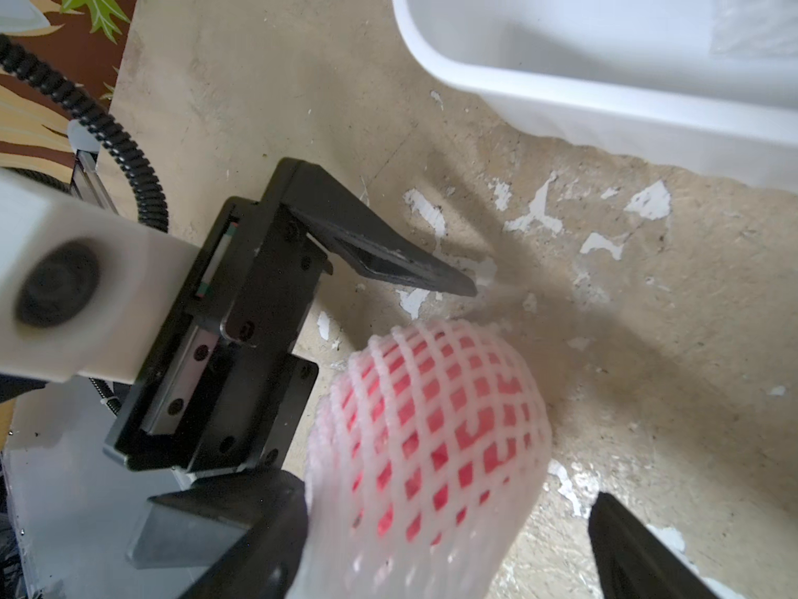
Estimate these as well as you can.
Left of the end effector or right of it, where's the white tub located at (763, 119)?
right

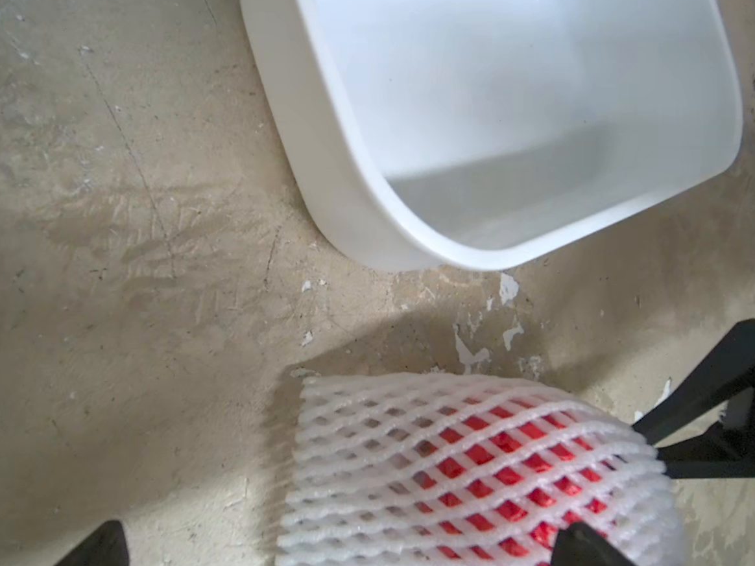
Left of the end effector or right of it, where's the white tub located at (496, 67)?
right

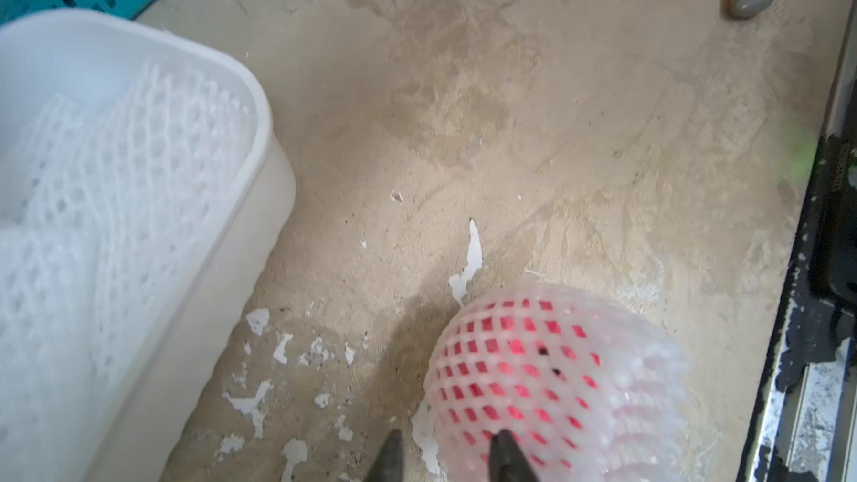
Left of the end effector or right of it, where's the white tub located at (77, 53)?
left

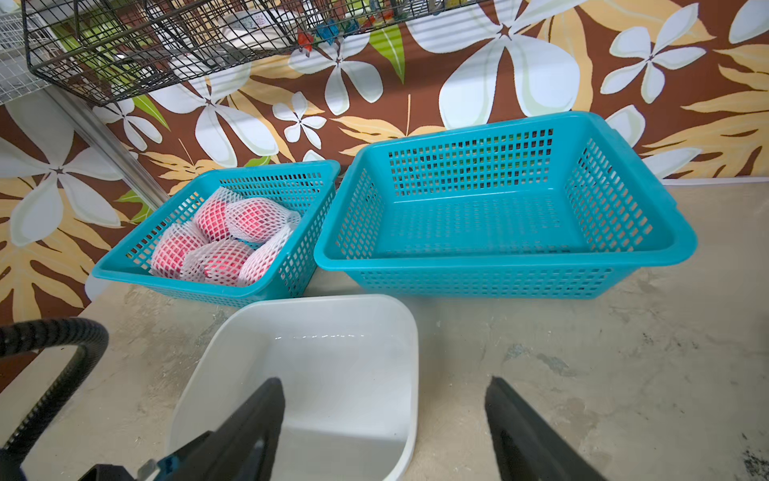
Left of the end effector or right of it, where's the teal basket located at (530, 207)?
right

